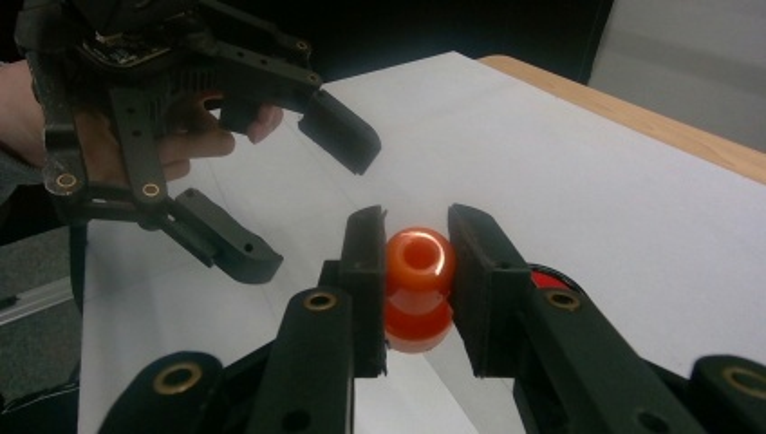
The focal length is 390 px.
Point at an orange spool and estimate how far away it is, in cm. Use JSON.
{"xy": [418, 250], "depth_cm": 9.3}
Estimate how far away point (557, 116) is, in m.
0.427
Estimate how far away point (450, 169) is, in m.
0.361
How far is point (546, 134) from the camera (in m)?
0.400
